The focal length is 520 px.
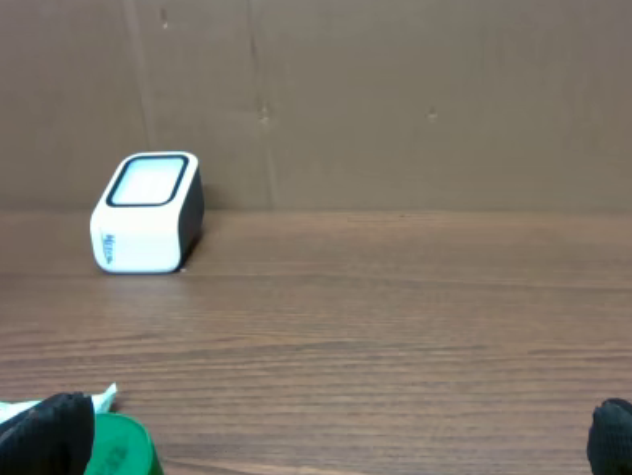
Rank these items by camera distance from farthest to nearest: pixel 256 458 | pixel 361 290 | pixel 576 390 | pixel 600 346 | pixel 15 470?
pixel 361 290 > pixel 600 346 > pixel 576 390 > pixel 256 458 > pixel 15 470

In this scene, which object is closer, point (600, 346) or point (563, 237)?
point (600, 346)

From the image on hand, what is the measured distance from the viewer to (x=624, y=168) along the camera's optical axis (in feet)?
1.821

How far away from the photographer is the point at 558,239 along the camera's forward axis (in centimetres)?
53.4

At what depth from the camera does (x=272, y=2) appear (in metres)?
0.549

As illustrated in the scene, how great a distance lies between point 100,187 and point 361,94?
35.9 centimetres

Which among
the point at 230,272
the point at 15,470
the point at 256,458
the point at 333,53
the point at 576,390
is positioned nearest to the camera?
the point at 15,470

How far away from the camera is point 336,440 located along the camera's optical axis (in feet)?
1.060

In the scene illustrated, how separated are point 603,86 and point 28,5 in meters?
0.638

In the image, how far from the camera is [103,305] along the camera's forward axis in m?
0.483

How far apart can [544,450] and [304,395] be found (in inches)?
6.10

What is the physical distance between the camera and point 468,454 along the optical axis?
304 millimetres

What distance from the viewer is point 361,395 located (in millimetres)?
355

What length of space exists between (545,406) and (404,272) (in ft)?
0.626

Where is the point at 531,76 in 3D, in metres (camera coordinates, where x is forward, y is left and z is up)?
(0.533, -0.227, 0.169)

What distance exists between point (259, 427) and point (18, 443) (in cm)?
27.4

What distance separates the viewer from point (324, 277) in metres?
0.498

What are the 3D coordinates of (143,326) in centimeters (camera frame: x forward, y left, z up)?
(44.9, 14.5, -7.5)

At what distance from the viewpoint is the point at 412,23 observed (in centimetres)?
53.3

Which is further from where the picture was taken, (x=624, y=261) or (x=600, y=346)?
(x=624, y=261)

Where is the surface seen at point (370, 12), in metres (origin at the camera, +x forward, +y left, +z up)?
(0.536, -0.057, 0.234)

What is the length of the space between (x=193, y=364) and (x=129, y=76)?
0.377 m
